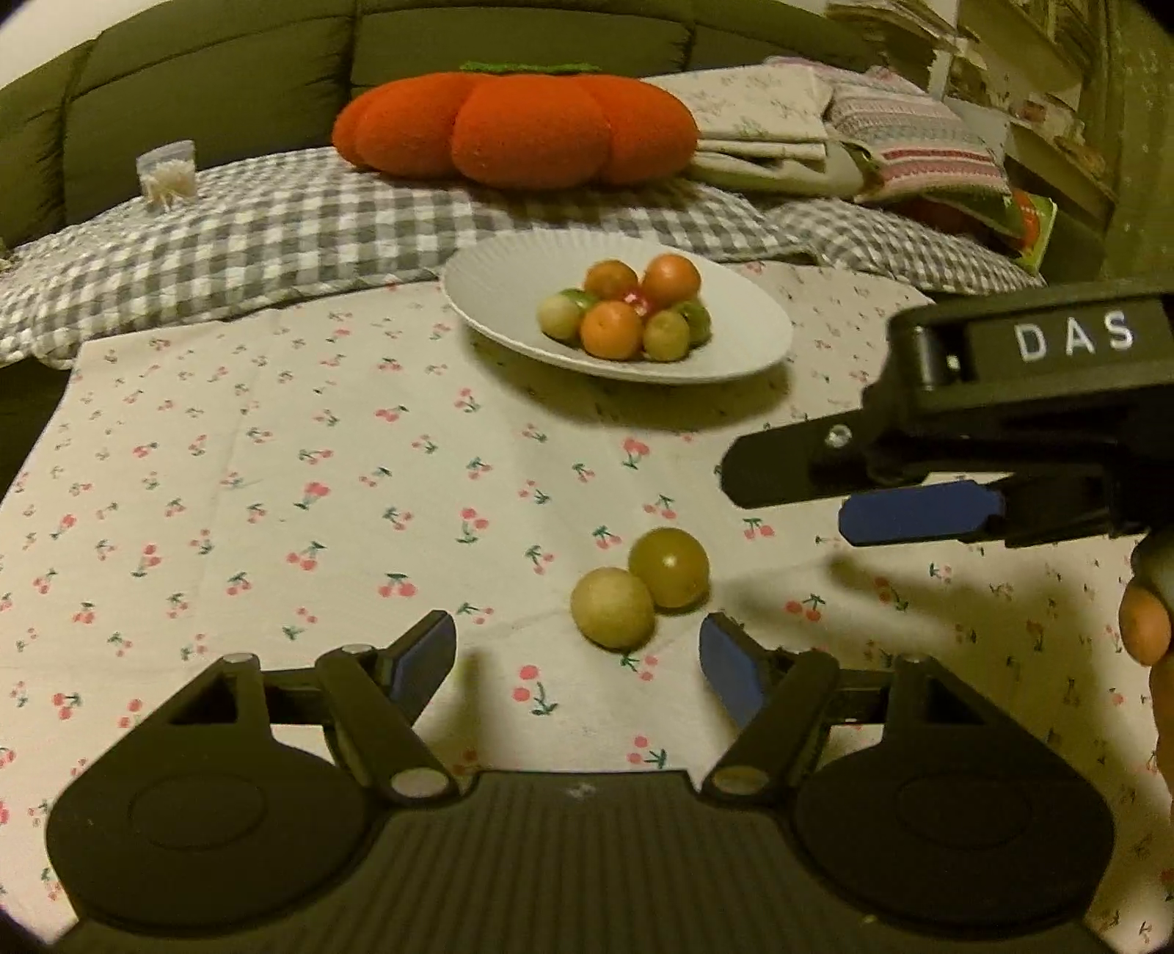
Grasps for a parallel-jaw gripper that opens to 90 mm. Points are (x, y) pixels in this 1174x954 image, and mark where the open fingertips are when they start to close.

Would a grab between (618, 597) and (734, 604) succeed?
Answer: No

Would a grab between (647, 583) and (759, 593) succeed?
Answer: No

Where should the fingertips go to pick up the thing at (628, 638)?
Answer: [[535, 584], [690, 657]]

